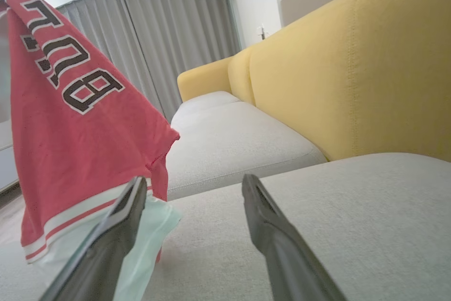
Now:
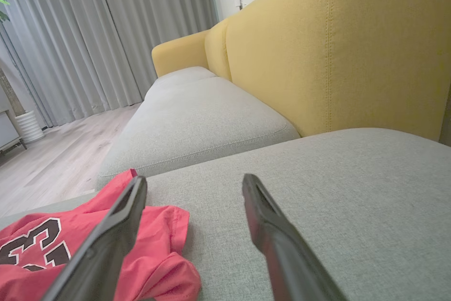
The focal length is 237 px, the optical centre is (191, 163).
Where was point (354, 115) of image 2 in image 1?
[380, 140]
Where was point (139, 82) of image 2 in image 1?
[164, 106]
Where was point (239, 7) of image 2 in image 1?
[262, 36]
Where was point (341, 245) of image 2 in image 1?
[369, 261]
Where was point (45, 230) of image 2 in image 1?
hidden
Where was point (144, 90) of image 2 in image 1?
[169, 115]
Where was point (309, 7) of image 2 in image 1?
[332, 42]
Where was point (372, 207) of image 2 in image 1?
[397, 227]
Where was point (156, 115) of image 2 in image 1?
[186, 139]
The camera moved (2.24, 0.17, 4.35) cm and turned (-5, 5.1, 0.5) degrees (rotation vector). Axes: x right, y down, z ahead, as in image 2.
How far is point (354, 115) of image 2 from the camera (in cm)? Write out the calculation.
Match in image 1: (380, 140)
Lens distortion: small
Corrected for the turn = (380, 140) rotated by (5, -5.1, -0.5) degrees = (349, 120)
Parallax in x = 349 - 354 = -5 px, too small to triangulate
Estimated depth ≈ 50.5 cm
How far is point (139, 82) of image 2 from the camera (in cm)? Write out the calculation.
Match in image 1: (164, 106)
Lens distortion: small
Corrected for the turn = (164, 106) rotated by (5, -5.1, -0.5) degrees = (141, 83)
Parallax in x = 141 - 139 = 2 px, too small to triangulate
Estimated depth ≈ 346.6 cm
